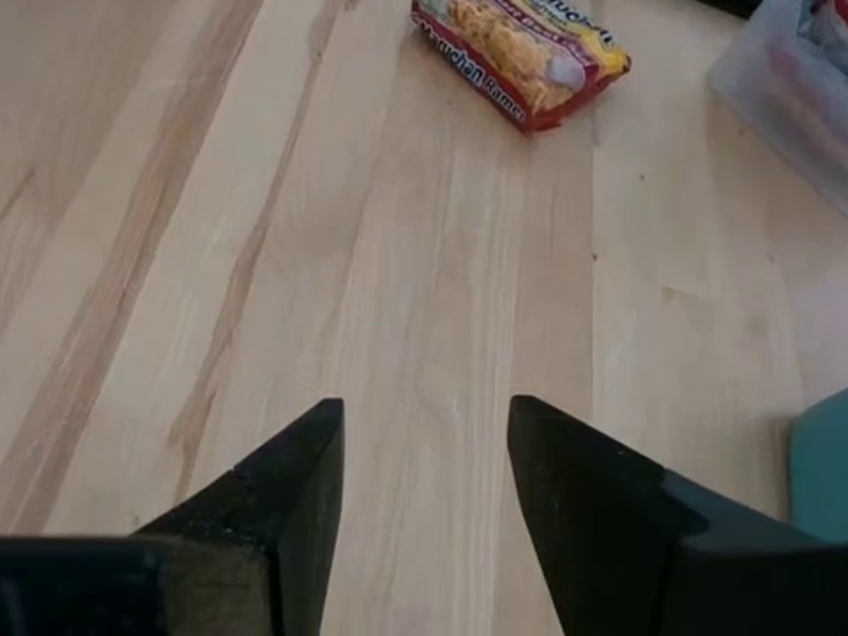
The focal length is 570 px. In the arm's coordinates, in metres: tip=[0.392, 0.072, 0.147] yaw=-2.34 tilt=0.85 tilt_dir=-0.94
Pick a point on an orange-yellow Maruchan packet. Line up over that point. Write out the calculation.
Orange-yellow Maruchan packet: at (527, 46)
Where the gripper would land: (326, 525)
Error right in the image ~ 0.106 m
Error up in the image ~ 0.271 m
Image right, in the arm's axes = (cos(yaw), sin(yaw)) = (cos(-2.34), sin(-2.34)) = (-0.696, -0.718)
Image up, in the arm's axes = (-sin(yaw), cos(yaw)) = (0.718, -0.696)
Move = error right * image right + error up * image up = 0.106 * (-0.696, -0.718) + 0.271 * (0.718, -0.696) = (0.121, -0.265) m
Goal = tip + move = (0.392, 0.072) + (0.121, -0.265) = (0.513, -0.193) m
Length of the move = sqrt(0.121**2 + (-0.265)**2) = 0.291 m
Lined up before moving (within 0.02 m)? 0.291 >= 0.02, so no
